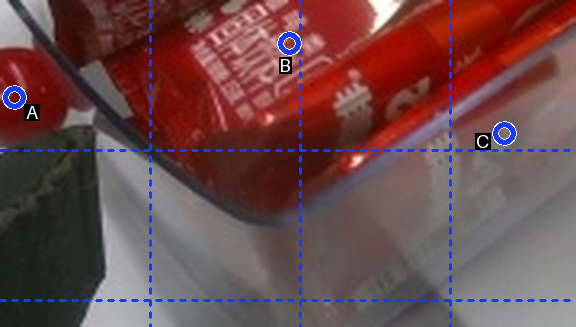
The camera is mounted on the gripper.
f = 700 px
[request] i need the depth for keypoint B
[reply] 11 cm.
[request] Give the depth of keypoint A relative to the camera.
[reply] 11 cm.
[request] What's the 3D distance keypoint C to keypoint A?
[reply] 7 cm.
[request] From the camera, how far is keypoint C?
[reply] 9 cm.
